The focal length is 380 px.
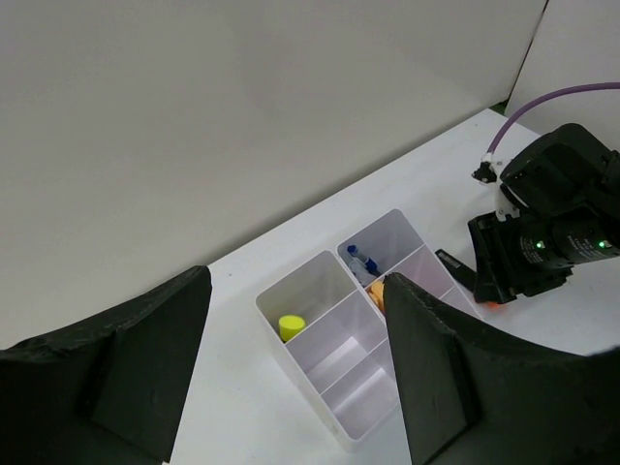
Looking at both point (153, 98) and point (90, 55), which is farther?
point (153, 98)

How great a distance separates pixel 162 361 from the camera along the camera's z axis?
10.5 centimetres

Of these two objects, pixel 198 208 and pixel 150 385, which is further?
pixel 198 208

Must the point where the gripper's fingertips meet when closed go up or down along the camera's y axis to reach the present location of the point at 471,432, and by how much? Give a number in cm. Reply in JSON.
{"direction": "down", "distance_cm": 1.9}

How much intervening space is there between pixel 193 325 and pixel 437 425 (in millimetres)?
84

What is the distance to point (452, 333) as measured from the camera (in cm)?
8.4

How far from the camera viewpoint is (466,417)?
2.74 inches

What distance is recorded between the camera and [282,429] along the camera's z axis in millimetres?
405

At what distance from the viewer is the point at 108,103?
0.322 metres

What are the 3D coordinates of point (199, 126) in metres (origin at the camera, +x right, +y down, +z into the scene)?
(-0.115, -0.113, 0.393)

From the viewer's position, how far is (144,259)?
0.469 metres

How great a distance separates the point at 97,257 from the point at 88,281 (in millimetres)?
37

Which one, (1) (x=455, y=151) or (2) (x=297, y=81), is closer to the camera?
(2) (x=297, y=81)

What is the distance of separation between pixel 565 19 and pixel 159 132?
696 mm

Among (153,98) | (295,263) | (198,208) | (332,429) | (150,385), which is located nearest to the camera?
(150,385)

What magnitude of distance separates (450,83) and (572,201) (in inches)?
15.49

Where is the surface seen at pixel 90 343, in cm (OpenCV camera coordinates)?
(-4.3, 2.1, 7.4)

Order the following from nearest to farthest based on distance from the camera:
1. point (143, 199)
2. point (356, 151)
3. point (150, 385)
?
point (150, 385)
point (143, 199)
point (356, 151)

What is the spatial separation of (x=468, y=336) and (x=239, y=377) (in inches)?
15.94

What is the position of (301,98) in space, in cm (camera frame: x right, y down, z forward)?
(-1.0, -16.5, 45.5)

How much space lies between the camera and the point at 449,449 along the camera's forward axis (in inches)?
3.14

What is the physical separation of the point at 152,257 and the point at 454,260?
401 mm

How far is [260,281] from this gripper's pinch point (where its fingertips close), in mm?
385

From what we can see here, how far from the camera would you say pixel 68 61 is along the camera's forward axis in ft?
0.932

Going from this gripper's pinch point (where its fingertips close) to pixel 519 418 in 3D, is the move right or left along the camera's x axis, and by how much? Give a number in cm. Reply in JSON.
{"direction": "right", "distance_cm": 3.7}

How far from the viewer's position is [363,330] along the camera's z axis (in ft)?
1.391

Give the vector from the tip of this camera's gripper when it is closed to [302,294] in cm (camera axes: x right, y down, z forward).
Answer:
(-0.2, 4.5, 25.6)
